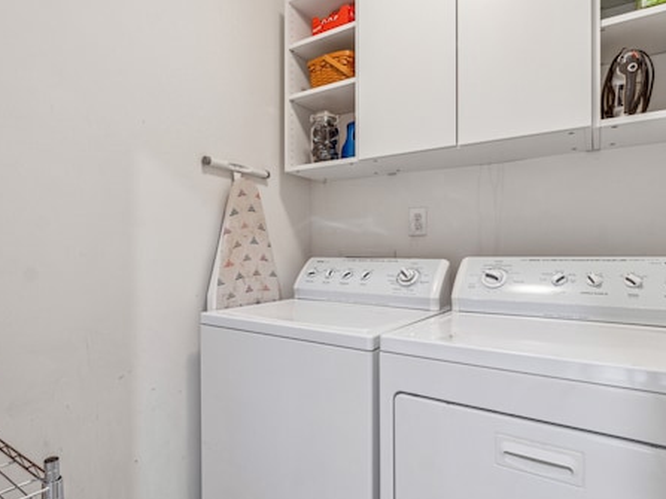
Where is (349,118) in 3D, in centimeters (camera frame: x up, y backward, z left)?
(65, -214, -8)

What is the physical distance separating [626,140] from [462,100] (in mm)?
548

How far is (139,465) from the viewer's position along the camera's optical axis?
1337 millimetres

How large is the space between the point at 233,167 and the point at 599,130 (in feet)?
4.15

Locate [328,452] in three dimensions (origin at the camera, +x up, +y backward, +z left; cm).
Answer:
(-56, -112, 1)

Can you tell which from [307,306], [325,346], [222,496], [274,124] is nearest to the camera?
[325,346]

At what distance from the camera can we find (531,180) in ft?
5.51

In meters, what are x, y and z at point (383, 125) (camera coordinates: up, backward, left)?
(0.47, -1.64, -0.19)

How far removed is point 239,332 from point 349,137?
1029 mm

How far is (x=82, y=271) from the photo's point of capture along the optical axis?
121cm

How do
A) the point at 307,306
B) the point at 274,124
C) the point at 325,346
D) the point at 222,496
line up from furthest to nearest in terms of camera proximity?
the point at 274,124 > the point at 307,306 > the point at 222,496 > the point at 325,346

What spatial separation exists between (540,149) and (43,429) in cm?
182

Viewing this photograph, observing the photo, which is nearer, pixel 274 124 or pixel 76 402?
pixel 76 402

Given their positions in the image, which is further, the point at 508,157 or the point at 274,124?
the point at 274,124

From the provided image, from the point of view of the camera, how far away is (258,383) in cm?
126

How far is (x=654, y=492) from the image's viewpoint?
0.77 metres

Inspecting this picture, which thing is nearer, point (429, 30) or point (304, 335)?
point (304, 335)

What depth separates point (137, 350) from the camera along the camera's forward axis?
1347mm

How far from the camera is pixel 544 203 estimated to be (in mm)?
1655

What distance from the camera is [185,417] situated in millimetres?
1492

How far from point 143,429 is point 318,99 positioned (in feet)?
5.03

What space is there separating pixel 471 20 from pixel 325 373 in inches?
49.5

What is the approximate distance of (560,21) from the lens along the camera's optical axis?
1.33 m
